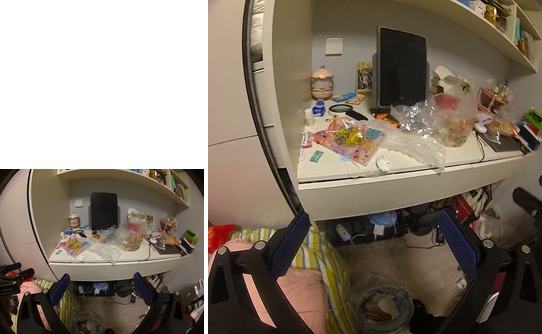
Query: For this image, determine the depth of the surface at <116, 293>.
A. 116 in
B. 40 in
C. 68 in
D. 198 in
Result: B.
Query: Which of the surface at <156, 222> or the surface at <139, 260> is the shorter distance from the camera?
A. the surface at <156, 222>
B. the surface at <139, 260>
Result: B.
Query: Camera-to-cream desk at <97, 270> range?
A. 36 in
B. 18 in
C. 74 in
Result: B.
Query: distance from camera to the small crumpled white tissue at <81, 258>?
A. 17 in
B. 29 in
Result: A.
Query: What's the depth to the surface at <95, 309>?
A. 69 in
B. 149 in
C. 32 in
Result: C.
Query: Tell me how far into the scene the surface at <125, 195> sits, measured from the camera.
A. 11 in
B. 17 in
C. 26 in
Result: C.
